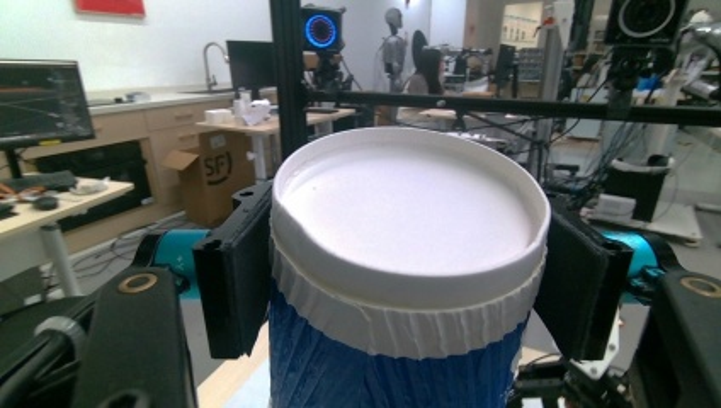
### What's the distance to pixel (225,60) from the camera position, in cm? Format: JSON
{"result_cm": 342}

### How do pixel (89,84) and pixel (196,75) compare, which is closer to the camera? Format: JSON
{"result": "pixel (89,84)"}

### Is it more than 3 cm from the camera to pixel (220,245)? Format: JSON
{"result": true}

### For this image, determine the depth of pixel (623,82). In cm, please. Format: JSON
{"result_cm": 84}

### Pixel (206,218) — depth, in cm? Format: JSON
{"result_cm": 256}

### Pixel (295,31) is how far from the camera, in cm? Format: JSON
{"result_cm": 120}

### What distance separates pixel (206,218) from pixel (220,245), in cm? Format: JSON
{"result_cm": 270}

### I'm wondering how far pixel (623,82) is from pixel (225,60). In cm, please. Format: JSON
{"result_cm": 335}

